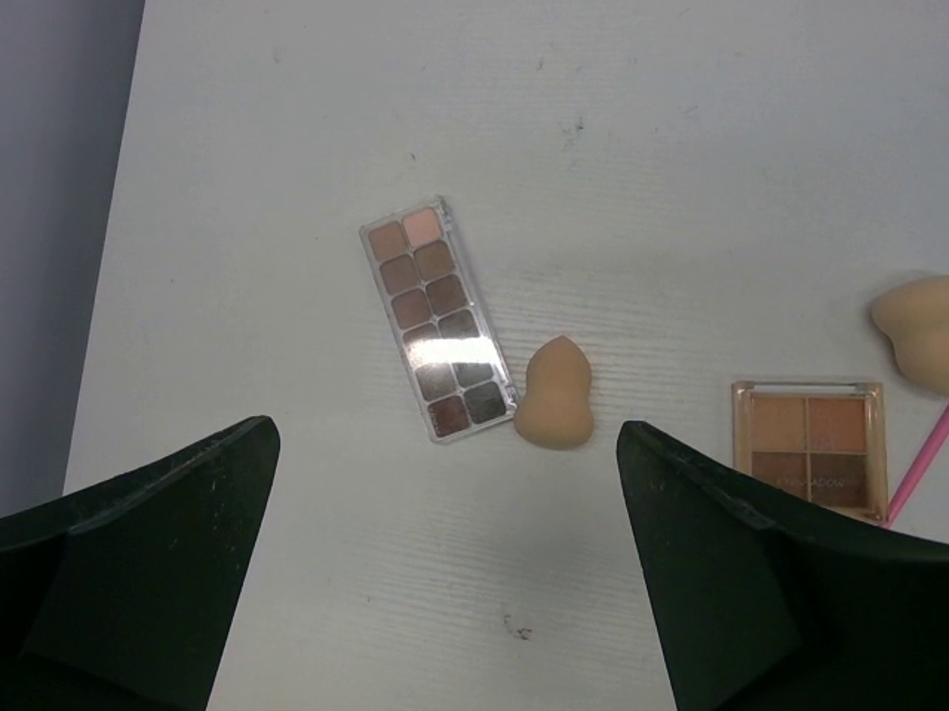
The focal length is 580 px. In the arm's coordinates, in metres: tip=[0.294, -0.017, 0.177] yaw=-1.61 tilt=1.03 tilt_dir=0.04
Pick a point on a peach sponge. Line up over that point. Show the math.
Peach sponge: pixel (553, 394)
Spot straight below the gripper: (499, 438)
Offset right in the picture ~ 0.029 m
Offset up in the picture ~ 0.020 m
Picture right, in the arm's axes = (cos(yaw), sin(yaw)) = (cos(-1.61), sin(-1.61)) = (-0.039, -0.999)
Picture up, in the arm's axes = (-sin(yaw), cos(yaw)) = (0.999, -0.039)
Move = offset right * picture right + offset up * picture up = 0.029 * (-0.039, -0.999) + 0.020 * (0.999, -0.039) = (0.019, -0.030) m
Target = tip + move = (0.294, -0.017) + (0.019, -0.030) = (0.313, -0.047) m
Distance to move = sqrt(0.019**2 + (-0.030)**2) = 0.036 m
Lined up before moving (within 0.02 m)? 0.036 >= 0.02, so no
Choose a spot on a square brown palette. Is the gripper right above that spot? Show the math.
Square brown palette: pixel (808, 448)
Spot straight below the gripper: (499, 438)
Offset right in the picture ~ 0.151 m
Offset up in the picture ~ -0.005 m
Picture right, in the arm's axes = (cos(yaw), sin(yaw)) = (cos(-1.61), sin(-1.61)) = (-0.039, -0.999)
Picture up, in the arm's axes = (-sin(yaw), cos(yaw)) = (0.999, -0.039)
Move = offset right * picture right + offset up * picture up = 0.151 * (-0.039, -0.999) + (-0.005) * (0.999, -0.039) = (-0.011, -0.151) m
Target = tip + move = (0.294, -0.017) + (-0.011, -0.151) = (0.283, -0.168) m
Distance to move = sqrt((-0.011)**2 + (-0.151)**2) = 0.151 m
Lined up (within 0.02 m)? 0.151 >= 0.02, so no
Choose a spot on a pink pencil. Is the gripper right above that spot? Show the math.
Pink pencil: pixel (920, 471)
Spot straight below the gripper: (499, 438)
Offset right in the picture ~ 0.203 m
Offset up in the picture ~ -0.016 m
Picture right, in the arm's axes = (cos(yaw), sin(yaw)) = (cos(-1.61), sin(-1.61)) = (-0.039, -0.999)
Picture up, in the arm's axes = (-sin(yaw), cos(yaw)) = (0.999, -0.039)
Move = offset right * picture right + offset up * picture up = 0.203 * (-0.039, -0.999) + (-0.016) * (0.999, -0.039) = (-0.024, -0.202) m
Target = tip + move = (0.294, -0.017) + (-0.024, -0.202) = (0.270, -0.219) m
Distance to move = sqrt((-0.024)**2 + (-0.202)**2) = 0.203 m
Lined up (within 0.02 m)? 0.203 >= 0.02, so no
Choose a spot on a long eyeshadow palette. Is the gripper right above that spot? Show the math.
Long eyeshadow palette: pixel (439, 320)
Spot straight below the gripper: (499, 438)
Offset right in the picture ~ -0.032 m
Offset up in the picture ~ 0.064 m
Picture right, in the arm's axes = (cos(yaw), sin(yaw)) = (cos(-1.61), sin(-1.61)) = (-0.039, -0.999)
Picture up, in the arm's axes = (-sin(yaw), cos(yaw)) = (0.999, -0.039)
Move = offset right * picture right + offset up * picture up = -0.032 * (-0.039, -0.999) + 0.064 * (0.999, -0.039) = (0.065, 0.029) m
Target = tip + move = (0.294, -0.017) + (0.065, 0.029) = (0.359, 0.012) m
Distance to move = sqrt(0.065**2 + 0.029**2) = 0.071 m
Lined up (within 0.02 m)? 0.071 >= 0.02, so no
